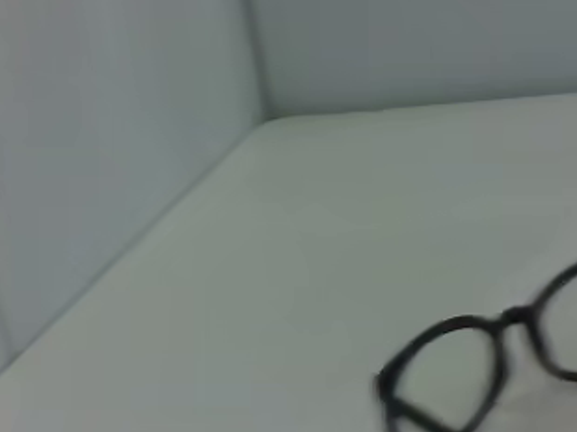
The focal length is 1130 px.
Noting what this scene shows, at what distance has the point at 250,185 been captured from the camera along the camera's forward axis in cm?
80.0

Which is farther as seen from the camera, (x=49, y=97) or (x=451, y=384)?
(x=49, y=97)

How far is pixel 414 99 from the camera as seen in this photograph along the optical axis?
89.7 cm

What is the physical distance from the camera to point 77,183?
2.185 ft

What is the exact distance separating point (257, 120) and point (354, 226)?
0.840 ft

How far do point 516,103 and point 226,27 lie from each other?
22.5cm

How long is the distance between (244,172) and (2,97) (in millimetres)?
260

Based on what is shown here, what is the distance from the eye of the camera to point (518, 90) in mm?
869

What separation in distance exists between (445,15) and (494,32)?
0.038 m

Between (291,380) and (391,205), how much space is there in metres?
0.209

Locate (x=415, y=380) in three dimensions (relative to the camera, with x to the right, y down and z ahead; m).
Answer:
(0.058, 0.075, 0.514)

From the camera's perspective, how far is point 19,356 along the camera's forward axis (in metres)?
0.608

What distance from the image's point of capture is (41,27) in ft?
2.084

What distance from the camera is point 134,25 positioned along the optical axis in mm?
736

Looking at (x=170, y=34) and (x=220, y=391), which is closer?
(x=220, y=391)

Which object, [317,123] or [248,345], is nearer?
[248,345]

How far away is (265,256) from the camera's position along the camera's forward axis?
0.676 metres

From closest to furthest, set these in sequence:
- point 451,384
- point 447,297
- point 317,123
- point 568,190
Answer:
point 451,384 < point 447,297 < point 568,190 < point 317,123

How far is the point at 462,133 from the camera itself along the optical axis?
0.818 meters

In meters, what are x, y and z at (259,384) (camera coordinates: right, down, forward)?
(-0.014, 0.080, 0.536)

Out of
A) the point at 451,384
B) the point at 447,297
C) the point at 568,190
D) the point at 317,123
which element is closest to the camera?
the point at 451,384

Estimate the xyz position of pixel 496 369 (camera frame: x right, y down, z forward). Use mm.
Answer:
(85, 63, 465)

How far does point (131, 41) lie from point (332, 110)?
0.237m
